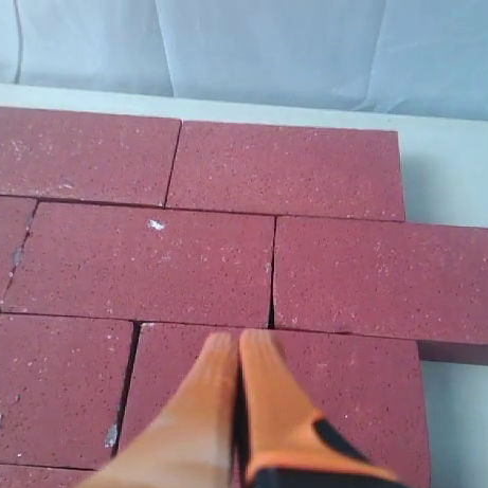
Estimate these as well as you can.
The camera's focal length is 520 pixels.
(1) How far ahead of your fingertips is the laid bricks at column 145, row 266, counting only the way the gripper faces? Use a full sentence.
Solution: In the pointing direction, the distance still to close between the jaws and the laid bricks at column 145, row 266 is 0.348m.
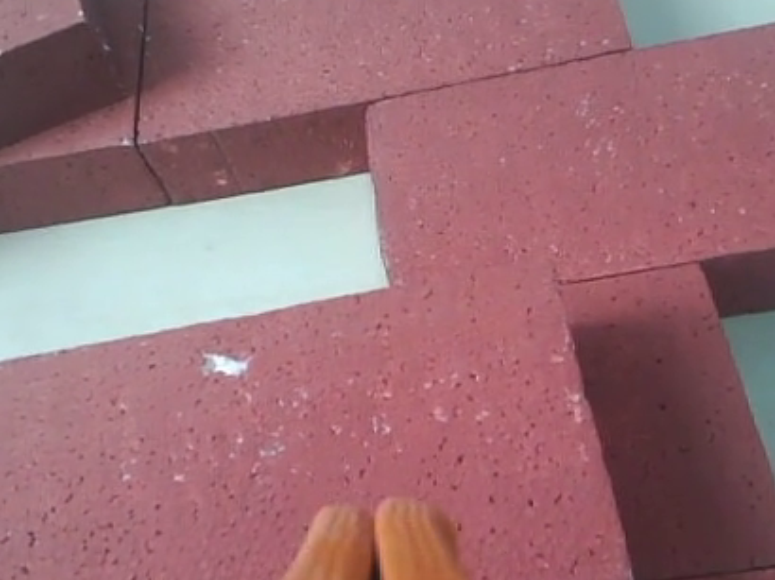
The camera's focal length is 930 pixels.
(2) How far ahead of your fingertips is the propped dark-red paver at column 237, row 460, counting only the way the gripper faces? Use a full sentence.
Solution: In the pointing direction, the distance still to close between the jaws and the propped dark-red paver at column 237, row 460 is 0.163m.
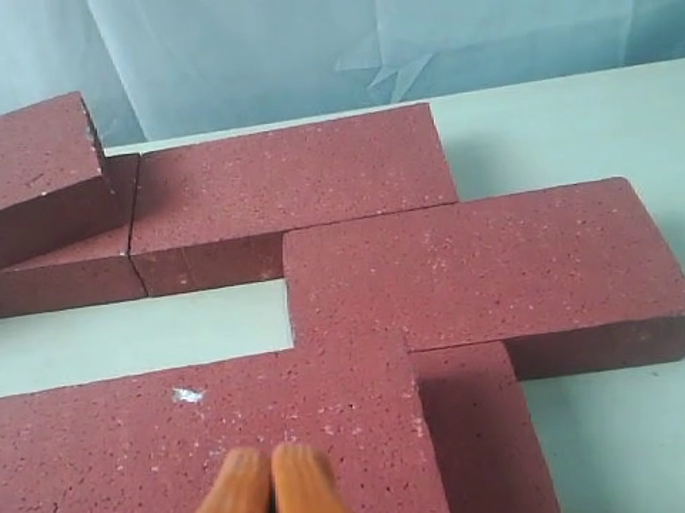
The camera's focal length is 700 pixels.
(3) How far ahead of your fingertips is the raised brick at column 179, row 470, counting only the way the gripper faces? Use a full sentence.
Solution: In the pointing direction, the distance still to close between the jaws and the raised brick at column 179, row 470 is 0.187m.
